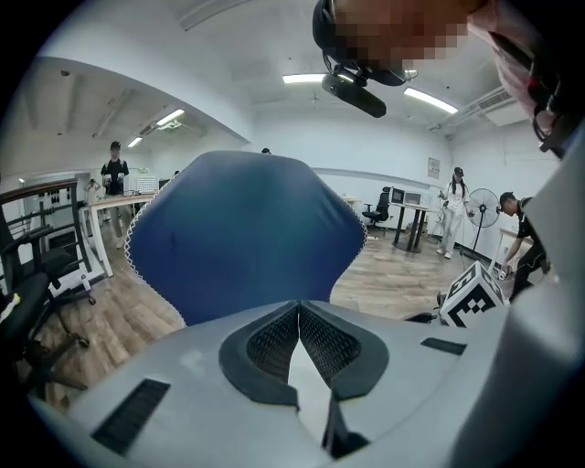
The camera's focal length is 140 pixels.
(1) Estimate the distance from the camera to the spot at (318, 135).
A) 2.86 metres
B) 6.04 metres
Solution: A
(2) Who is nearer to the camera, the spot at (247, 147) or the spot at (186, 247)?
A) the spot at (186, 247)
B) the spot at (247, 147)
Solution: A
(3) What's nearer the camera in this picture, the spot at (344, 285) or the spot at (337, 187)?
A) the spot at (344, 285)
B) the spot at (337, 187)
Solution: A
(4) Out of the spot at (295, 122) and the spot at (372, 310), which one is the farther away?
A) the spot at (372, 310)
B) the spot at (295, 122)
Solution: B
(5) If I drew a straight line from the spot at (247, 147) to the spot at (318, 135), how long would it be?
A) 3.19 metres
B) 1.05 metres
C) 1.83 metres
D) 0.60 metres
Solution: C
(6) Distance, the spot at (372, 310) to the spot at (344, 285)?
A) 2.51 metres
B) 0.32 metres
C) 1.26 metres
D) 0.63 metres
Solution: B
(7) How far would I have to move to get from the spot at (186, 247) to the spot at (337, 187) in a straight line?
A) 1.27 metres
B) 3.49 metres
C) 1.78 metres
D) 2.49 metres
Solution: B
